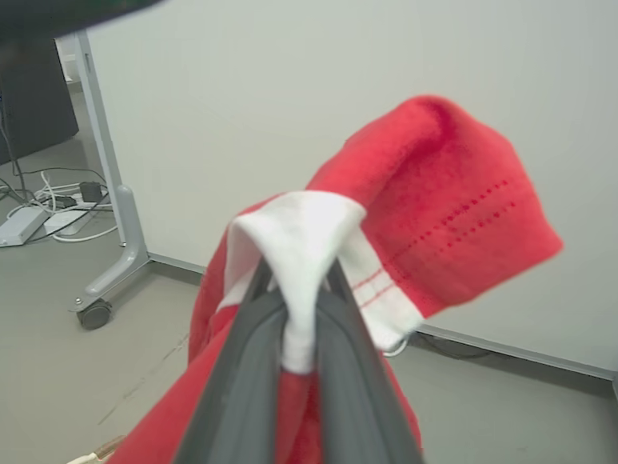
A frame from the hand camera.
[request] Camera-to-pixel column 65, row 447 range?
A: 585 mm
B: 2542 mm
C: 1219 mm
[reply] A: 585 mm
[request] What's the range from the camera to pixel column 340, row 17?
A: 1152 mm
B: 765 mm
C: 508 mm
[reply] C: 508 mm
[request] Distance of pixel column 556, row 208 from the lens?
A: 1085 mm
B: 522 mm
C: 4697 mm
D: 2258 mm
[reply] B: 522 mm
